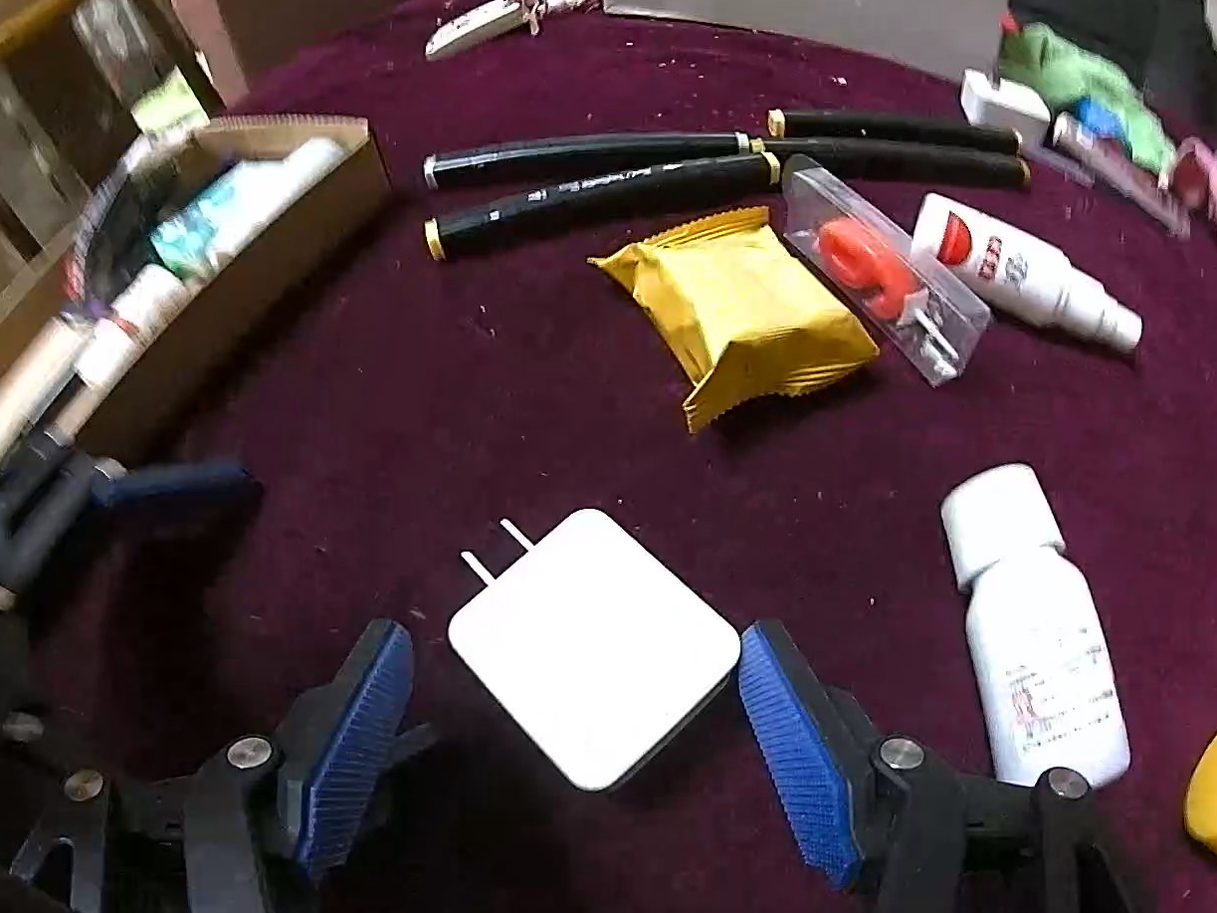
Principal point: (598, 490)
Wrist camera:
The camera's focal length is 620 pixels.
Question: Give the position of the white charger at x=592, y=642 in the camera frame (x right, y down, z forward), in inches.
Answer: (0.2, 1.3, 4.8)

Question: Suppose the camera sits at the origin with axes x right, y down, z forward. Where, in inches, is the white bottle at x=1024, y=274?
Answer: (6.1, -2.7, 6.2)

